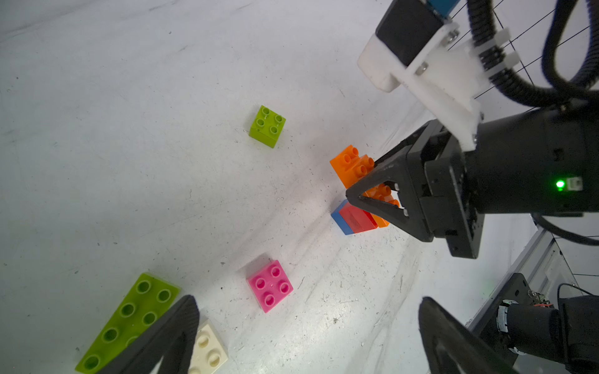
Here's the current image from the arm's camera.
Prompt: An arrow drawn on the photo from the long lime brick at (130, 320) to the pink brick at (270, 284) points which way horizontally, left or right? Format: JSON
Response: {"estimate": "right"}

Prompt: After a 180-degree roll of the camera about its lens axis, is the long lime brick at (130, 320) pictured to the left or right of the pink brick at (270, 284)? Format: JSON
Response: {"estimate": "right"}

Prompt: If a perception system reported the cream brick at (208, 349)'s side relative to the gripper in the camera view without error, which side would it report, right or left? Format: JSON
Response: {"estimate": "left"}

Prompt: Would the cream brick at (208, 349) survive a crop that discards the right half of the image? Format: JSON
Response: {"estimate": "yes"}

